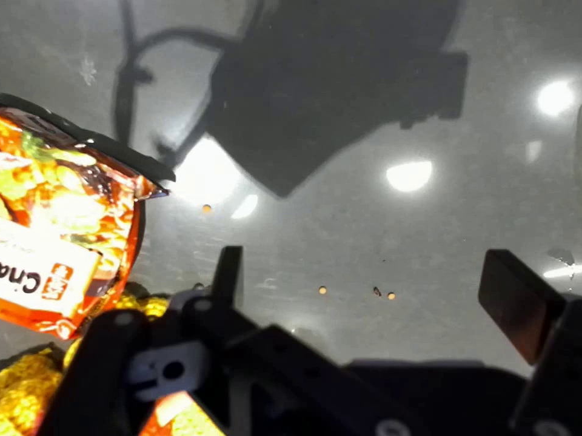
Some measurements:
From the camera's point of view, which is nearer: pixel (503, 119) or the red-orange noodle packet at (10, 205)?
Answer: red-orange noodle packet at (10, 205)
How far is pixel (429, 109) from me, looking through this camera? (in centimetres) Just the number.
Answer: 31.9
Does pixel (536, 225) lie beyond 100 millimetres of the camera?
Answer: yes
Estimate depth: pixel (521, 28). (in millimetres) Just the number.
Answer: 308
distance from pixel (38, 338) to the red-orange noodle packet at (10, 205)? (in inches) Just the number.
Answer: 4.9
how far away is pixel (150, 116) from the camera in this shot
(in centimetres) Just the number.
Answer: 30.1
